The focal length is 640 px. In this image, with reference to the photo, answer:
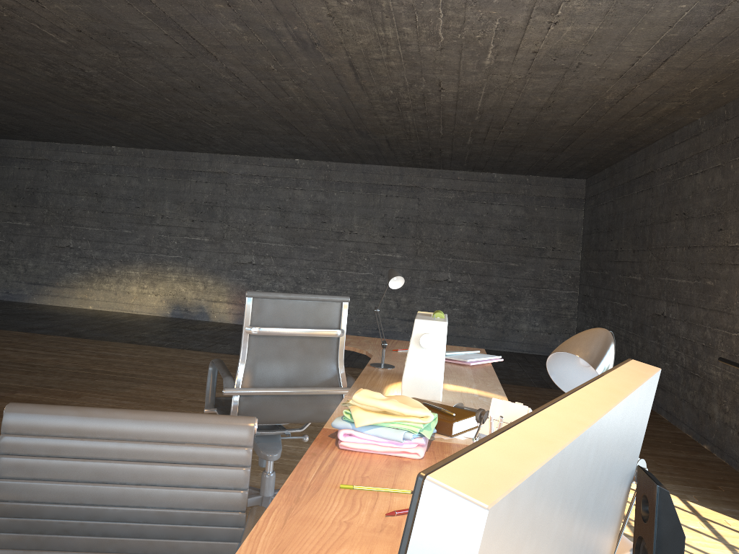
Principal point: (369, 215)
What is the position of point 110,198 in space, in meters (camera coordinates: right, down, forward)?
(-4.11, -0.26, 10.12)

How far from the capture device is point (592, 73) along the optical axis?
4242 millimetres

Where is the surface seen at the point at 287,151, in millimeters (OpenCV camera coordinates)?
(-1167, -902, 9076)

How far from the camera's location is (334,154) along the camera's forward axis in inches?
350

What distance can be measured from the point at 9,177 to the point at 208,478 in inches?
422

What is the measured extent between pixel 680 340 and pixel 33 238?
30.9 ft

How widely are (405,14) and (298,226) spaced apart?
651 centimetres

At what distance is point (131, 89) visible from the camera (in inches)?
232

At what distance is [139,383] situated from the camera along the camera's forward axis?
16.7 feet

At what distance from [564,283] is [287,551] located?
8.79m

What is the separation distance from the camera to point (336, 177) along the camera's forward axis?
31.9 feet

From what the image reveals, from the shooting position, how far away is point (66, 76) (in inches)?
221

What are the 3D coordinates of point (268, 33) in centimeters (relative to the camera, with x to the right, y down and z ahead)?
(-63, -114, 400)

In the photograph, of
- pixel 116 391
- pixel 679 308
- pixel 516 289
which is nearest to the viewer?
pixel 116 391

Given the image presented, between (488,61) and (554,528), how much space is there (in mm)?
4067

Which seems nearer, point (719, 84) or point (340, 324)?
point (340, 324)

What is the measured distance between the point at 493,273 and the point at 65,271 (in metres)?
6.71

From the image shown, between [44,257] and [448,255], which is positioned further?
[44,257]

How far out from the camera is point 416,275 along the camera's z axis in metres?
9.50

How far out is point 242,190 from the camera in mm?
9891

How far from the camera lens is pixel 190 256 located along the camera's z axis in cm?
991

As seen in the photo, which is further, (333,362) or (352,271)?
(352,271)

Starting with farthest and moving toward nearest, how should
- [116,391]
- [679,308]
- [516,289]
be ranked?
[516,289] → [679,308] → [116,391]
